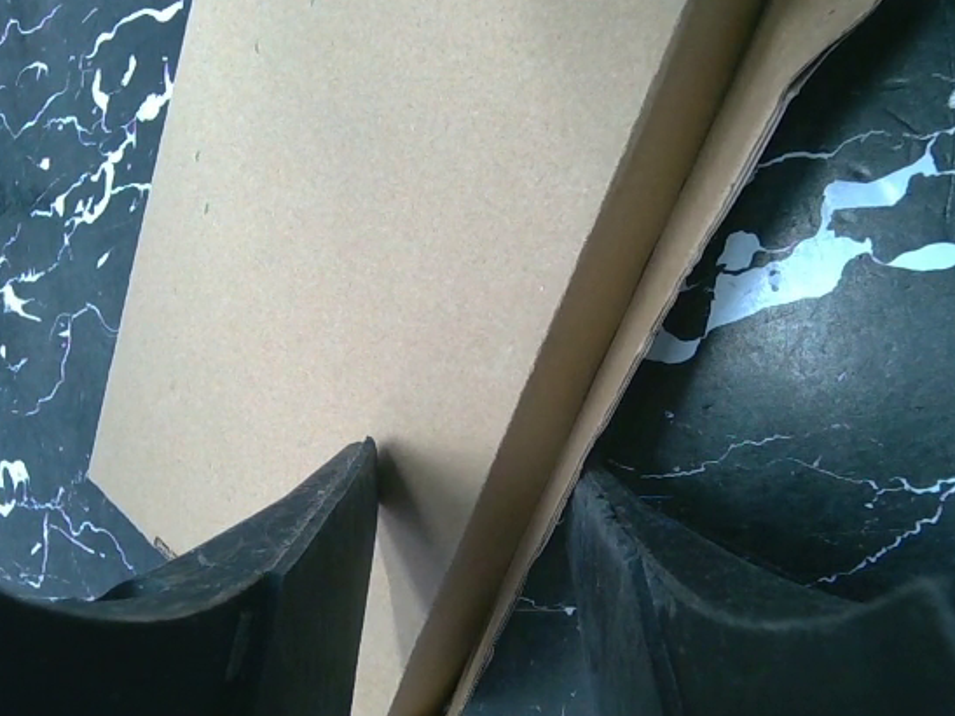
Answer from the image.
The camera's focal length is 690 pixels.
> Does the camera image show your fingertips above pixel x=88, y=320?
No.
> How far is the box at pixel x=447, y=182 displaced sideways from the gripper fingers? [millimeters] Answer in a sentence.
That's 5 mm left.
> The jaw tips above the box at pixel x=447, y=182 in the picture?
No.
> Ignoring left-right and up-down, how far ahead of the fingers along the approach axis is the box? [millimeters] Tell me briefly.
34 mm.
